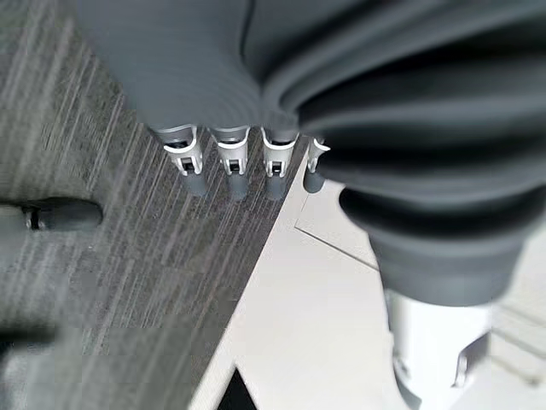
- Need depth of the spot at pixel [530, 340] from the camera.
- It's about 32.8 centimetres away.
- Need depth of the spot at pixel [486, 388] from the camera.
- It's about 34.9 centimetres away.
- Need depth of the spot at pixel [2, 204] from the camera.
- It's about 51.4 centimetres away.
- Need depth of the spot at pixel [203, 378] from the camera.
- It's about 89.5 centimetres away.
